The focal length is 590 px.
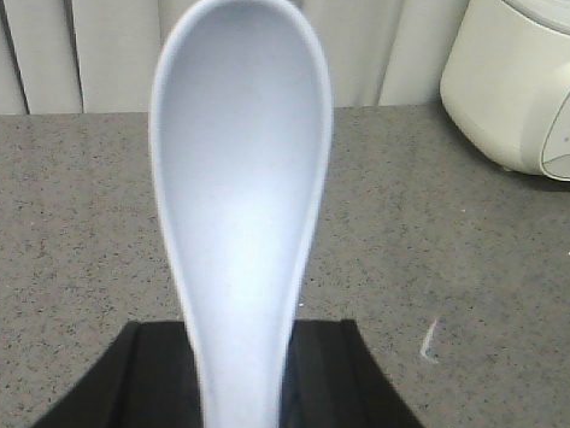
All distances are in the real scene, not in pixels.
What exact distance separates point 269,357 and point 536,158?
0.573 meters

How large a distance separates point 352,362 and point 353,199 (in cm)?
51.3

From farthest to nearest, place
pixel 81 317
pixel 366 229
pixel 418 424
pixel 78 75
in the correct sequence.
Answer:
1. pixel 78 75
2. pixel 366 229
3. pixel 81 317
4. pixel 418 424

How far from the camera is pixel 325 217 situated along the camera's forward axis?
0.582 meters

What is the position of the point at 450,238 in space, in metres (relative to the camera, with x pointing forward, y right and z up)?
(0.581, 0.156, -0.023)

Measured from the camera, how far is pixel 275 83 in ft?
0.399

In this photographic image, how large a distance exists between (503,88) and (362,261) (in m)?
0.231

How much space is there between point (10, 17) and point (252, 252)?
0.577 m

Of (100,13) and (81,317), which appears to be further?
(100,13)

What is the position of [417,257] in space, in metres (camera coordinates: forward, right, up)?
(0.556, 0.120, -0.040)

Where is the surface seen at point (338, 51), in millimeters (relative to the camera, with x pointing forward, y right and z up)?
(695, 61, 187)

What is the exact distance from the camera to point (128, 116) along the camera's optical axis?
26.60 inches

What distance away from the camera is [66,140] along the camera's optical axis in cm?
62.7

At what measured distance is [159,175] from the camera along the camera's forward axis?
0.105m

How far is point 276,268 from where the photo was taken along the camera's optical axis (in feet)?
0.344

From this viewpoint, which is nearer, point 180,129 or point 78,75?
point 180,129

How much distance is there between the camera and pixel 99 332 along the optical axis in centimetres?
45.0

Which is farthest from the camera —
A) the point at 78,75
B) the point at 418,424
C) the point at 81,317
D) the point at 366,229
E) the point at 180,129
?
the point at 78,75

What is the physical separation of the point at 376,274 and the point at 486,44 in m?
0.272

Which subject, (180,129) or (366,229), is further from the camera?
(366,229)

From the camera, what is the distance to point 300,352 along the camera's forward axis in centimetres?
10.4

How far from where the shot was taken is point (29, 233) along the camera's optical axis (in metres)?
0.519

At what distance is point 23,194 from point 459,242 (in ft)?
1.369
